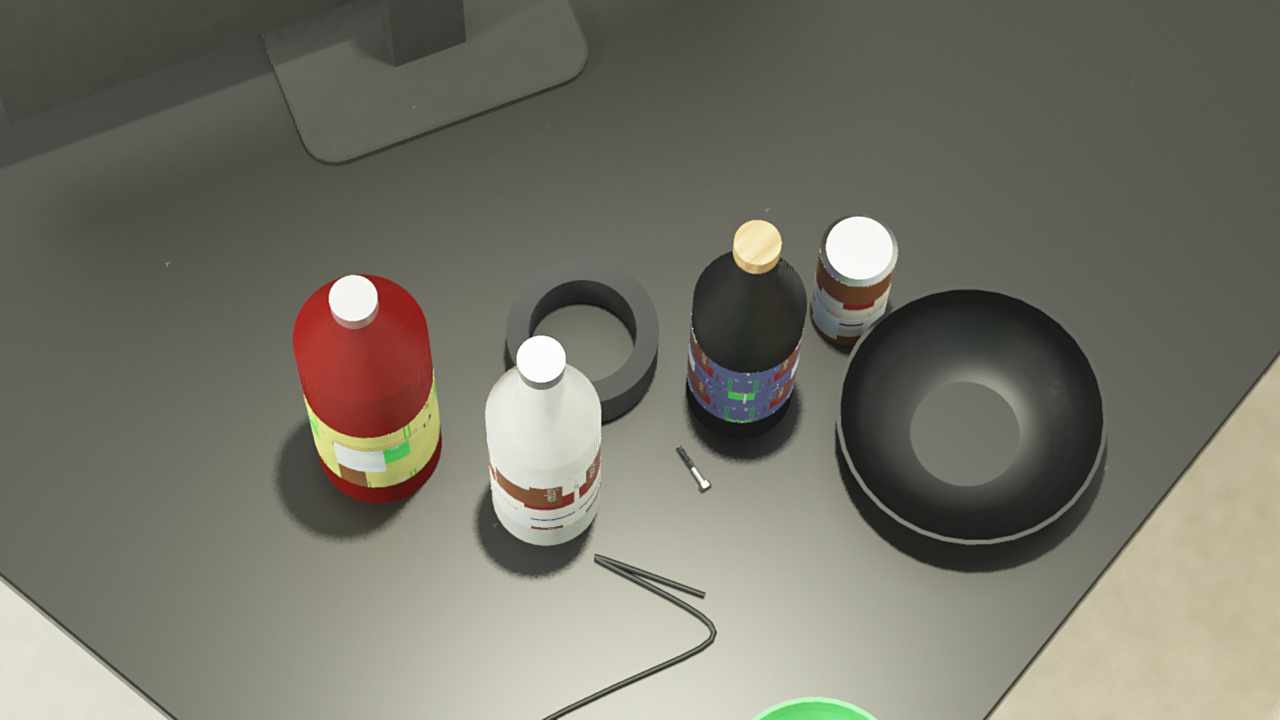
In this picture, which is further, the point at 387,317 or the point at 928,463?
the point at 928,463

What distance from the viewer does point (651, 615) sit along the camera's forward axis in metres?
2.558

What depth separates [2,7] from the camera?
2405 mm

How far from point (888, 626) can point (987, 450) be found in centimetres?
14.6

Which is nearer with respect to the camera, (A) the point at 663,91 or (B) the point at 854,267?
(B) the point at 854,267

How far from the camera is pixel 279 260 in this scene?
8.652 ft

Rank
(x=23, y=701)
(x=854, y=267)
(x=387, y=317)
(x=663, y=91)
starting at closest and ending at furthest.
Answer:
(x=387, y=317) → (x=854, y=267) → (x=663, y=91) → (x=23, y=701)

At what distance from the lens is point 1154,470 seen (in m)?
2.596

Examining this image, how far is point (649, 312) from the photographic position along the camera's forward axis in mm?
2578

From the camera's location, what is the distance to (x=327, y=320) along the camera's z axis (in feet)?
7.635

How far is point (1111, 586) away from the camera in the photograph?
351.4 cm

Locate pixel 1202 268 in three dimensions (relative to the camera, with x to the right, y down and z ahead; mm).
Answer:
(405, -66, 2645)

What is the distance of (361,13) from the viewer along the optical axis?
2.688 m

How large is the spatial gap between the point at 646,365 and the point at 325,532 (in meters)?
0.254

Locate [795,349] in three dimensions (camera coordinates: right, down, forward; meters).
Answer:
(0.104, -0.007, 2.464)

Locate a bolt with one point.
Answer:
[694, 470]

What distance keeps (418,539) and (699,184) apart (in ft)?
1.093

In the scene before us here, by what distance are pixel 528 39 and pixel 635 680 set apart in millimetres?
484
